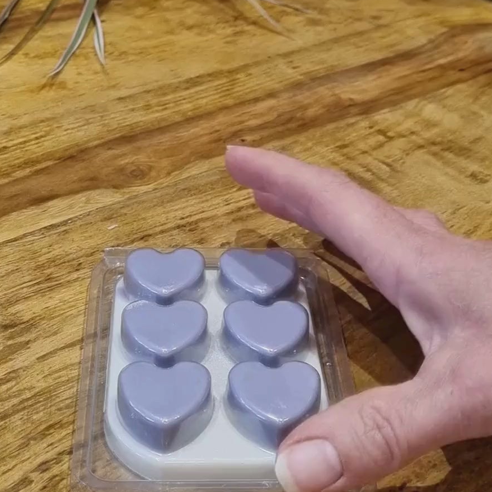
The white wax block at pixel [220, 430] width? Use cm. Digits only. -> 6.5
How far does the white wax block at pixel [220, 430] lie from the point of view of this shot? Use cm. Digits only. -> 40.5
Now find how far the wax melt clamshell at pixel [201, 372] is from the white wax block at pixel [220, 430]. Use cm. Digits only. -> 1.9
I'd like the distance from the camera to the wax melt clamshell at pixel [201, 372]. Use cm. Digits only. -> 41.1
